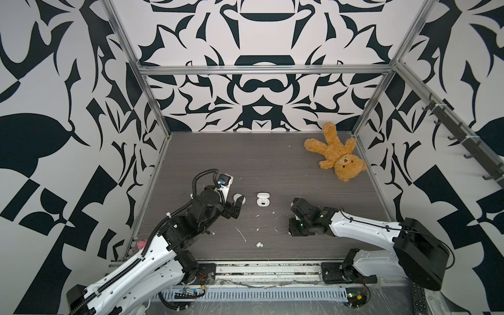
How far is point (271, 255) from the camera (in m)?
0.804
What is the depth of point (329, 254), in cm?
81.2
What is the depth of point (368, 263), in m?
0.588
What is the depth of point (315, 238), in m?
0.845
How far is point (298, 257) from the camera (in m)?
0.801
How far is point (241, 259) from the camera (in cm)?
80.2
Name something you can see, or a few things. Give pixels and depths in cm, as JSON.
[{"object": "white earbud charging case", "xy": [263, 200], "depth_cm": 93.8}, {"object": "brown teddy bear", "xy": [347, 167], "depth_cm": 98.3}, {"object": "white slotted cable duct", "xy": [337, 290], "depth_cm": 72.5}, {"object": "aluminium mounting rail", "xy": [245, 272], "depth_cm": 76.8}]
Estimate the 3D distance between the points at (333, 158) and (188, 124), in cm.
87.0
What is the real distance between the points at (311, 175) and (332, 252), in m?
0.372
